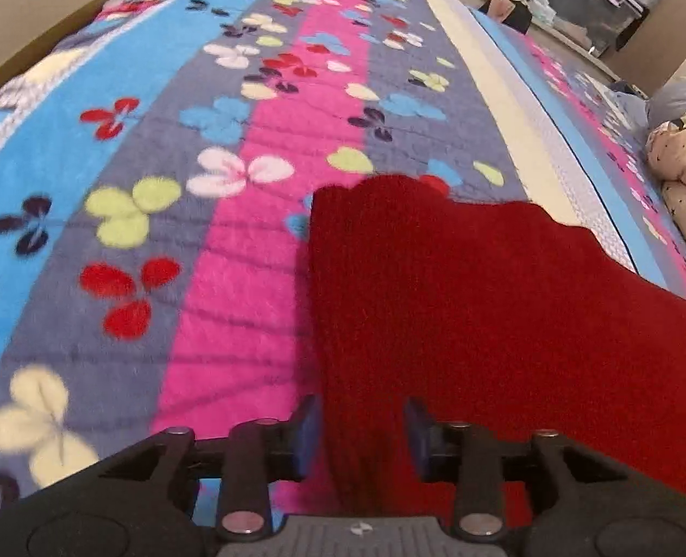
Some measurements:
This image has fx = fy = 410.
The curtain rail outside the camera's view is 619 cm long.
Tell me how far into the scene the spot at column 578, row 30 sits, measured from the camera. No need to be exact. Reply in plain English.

Approximately 164 cm.

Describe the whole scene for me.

A dark red piece of fabric lies on a bright bedcover with stripes and a petal pattern. The two dark fingers of a gripper show at the bottom, and some blurry items can be seen at the far right edge.

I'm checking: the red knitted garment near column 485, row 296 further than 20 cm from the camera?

yes

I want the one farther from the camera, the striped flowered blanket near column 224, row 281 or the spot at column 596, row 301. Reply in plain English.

Farther: the spot at column 596, row 301

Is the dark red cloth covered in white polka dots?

No, the dark red cloth is plain, with no polka dots.

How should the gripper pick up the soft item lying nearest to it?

Pinch a fold or edge of the fabric gently between the fingers and lift slowly so it doesn't snag or stretch.

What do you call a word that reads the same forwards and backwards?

It is called a palindrome.

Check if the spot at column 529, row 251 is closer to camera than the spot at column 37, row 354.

no

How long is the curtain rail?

619 cm

